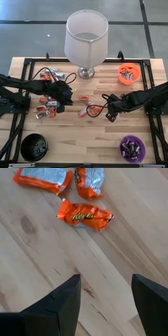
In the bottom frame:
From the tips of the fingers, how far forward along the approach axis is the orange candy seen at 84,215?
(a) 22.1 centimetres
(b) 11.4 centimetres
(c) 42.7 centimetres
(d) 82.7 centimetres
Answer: b
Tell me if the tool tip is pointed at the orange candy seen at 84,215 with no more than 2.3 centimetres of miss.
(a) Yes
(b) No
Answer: b
